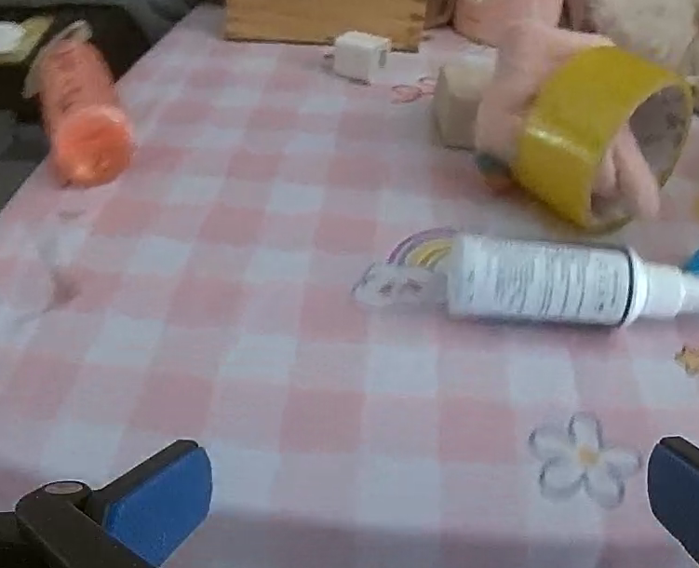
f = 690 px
Input: Which one is less deep in the scene, the surface at (441, 29) or the surface at (27, 59)? Answer in a sentence.
Output: Of the surface at (441, 29) and the surface at (27, 59), the camera is closer to the surface at (27, 59).
Input: How much distance separates the camera from the small white cube at (362, 57)? Answer in a sentence.
Output: The distance between the lens and the small white cube at (362, 57) is 41.8 cm.
Input: Point to the yellow tape roll, then give the depth in centimeters.
Output: (601, 139), 27.3 cm
Input: Figure out whether the surface at (440, 377) or the surface at (421, 172) is nearer the camera. Answer in a sentence.
Output: Between the surface at (421, 172) and the surface at (440, 377), the lens is nearest to the surface at (440, 377).
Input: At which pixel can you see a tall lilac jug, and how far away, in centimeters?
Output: I can't spot any tall lilac jug.
Input: Determine the distance from the orange bottle at (80, 110) to the surface at (113, 387). Answer in a sentence.
Output: A straight line from the orange bottle at (80, 110) to the surface at (113, 387) would be 14.4 cm long.
